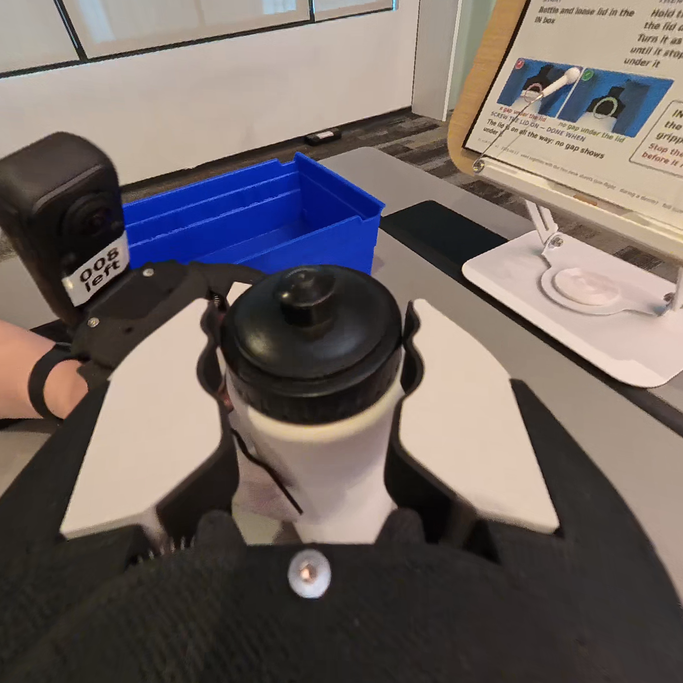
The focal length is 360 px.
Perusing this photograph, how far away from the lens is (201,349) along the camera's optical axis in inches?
3.84

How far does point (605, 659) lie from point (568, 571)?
10mm

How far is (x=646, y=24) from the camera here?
10.04 inches

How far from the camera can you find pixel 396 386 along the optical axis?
0.429ft

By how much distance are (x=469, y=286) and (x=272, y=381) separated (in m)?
0.390

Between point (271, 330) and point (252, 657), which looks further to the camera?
point (271, 330)

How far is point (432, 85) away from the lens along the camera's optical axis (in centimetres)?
298.1

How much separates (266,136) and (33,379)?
3009mm

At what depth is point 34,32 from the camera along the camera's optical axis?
1.763m

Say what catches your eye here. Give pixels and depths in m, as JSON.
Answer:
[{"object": "lid", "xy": [313, 356], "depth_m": 0.115}, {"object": "bottle", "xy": [318, 449], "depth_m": 0.125}, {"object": "blue bin", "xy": [257, 215], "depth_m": 0.525}, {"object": "white stand", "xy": [608, 309], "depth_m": 0.402}]

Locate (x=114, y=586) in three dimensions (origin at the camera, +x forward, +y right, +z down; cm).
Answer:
(4.9, -3.1, 3.3)

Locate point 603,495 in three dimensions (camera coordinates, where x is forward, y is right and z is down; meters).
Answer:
(0.070, 0.046, 0.027)

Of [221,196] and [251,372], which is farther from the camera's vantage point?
[221,196]

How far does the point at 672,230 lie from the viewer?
25.6 cm

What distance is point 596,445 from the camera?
0.312 meters

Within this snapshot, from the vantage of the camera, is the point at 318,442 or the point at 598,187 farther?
the point at 598,187

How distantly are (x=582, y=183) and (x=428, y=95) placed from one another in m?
3.435

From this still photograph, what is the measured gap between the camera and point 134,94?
213.2 centimetres
